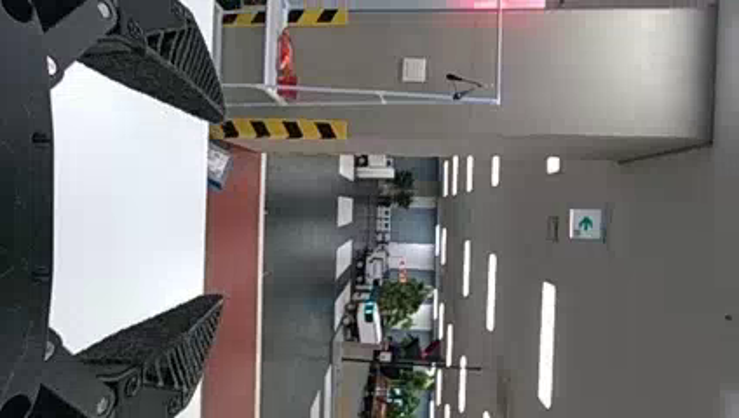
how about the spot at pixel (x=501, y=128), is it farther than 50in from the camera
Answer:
yep
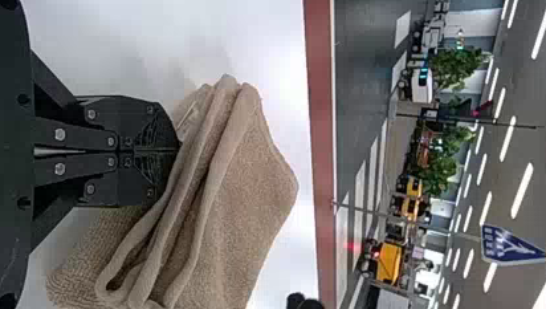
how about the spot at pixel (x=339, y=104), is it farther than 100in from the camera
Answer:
yep
